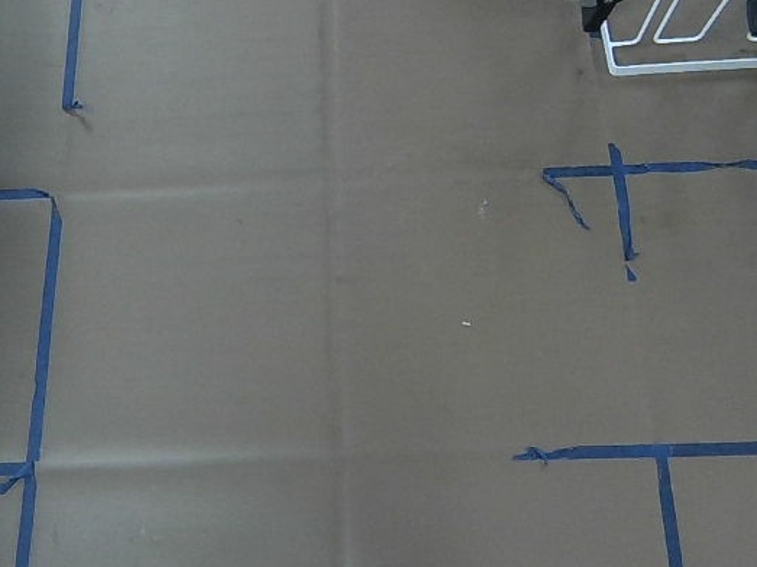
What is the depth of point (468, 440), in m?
0.786
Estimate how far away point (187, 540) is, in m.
0.767
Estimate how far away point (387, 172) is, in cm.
88.3
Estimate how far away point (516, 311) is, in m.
0.828
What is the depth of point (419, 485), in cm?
77.4
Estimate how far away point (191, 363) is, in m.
0.825
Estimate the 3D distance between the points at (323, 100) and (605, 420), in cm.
36.6
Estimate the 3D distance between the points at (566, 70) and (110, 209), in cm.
42.7
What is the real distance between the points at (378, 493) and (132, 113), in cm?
40.3
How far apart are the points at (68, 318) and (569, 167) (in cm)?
44.6
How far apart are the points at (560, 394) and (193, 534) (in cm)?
30.5
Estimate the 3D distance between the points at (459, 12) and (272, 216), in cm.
27.0
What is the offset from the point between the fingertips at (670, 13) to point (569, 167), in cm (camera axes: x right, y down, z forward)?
2.6, 7.5, 31.9
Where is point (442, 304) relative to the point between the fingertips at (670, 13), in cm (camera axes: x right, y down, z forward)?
-9.0, 18.9, 27.8
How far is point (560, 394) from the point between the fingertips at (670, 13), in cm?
35.3
